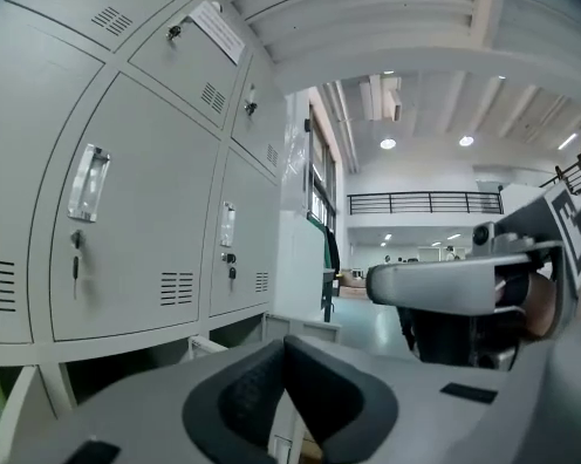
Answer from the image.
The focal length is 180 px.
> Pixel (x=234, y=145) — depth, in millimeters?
Around 439 mm.
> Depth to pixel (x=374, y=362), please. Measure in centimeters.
Around 6.5 cm.
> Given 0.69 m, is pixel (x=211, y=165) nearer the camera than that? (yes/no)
Yes.
